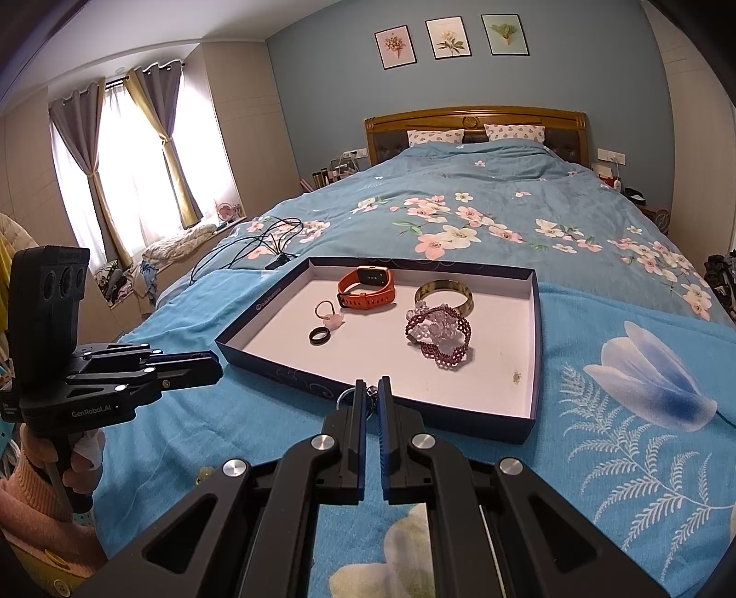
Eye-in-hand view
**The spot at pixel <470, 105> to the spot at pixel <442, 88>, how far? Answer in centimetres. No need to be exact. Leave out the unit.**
26

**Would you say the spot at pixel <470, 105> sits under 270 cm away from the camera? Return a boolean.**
true

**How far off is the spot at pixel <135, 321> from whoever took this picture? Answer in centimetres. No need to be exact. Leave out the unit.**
154

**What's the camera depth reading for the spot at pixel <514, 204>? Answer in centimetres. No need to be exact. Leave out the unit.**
80

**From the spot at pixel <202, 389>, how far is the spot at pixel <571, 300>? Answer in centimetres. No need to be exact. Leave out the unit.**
40

